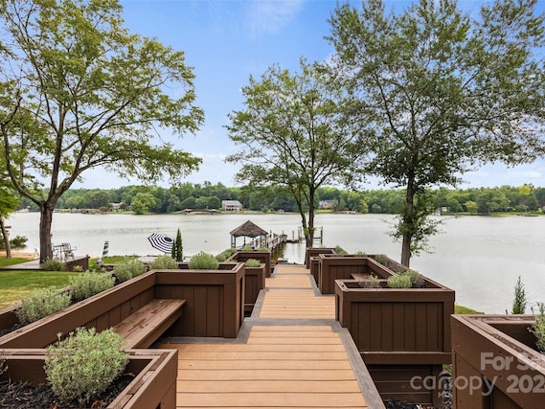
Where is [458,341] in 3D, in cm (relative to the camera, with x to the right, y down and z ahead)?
(129, 95, 219)

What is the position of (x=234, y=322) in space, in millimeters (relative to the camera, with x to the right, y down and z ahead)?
(-471, 1449, 3872)

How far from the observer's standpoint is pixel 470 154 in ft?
32.2

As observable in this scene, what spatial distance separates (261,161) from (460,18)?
32.6 ft

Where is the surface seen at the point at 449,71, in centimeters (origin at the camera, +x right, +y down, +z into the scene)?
(531, -399, 942)

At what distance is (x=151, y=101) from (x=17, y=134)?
543 cm

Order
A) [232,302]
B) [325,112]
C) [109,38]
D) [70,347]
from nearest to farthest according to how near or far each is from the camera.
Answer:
[70,347]
[232,302]
[109,38]
[325,112]

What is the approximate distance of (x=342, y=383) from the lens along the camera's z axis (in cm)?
278

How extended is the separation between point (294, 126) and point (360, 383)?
14.2 m

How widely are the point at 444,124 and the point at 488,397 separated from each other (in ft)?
31.2

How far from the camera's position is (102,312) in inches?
115

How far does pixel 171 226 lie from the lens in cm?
4612

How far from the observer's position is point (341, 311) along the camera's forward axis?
13.3 feet

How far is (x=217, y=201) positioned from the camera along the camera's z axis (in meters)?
57.1

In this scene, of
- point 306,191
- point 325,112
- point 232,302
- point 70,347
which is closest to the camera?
point 70,347

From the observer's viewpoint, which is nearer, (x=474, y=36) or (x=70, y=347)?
(x=70, y=347)

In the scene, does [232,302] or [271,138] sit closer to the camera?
[232,302]

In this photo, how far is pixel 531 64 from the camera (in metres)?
8.73

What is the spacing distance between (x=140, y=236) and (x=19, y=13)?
25.5 meters

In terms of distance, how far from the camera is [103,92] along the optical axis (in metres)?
12.1

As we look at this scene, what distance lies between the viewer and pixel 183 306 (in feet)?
12.8

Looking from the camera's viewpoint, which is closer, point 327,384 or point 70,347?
point 70,347

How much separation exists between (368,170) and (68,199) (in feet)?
213
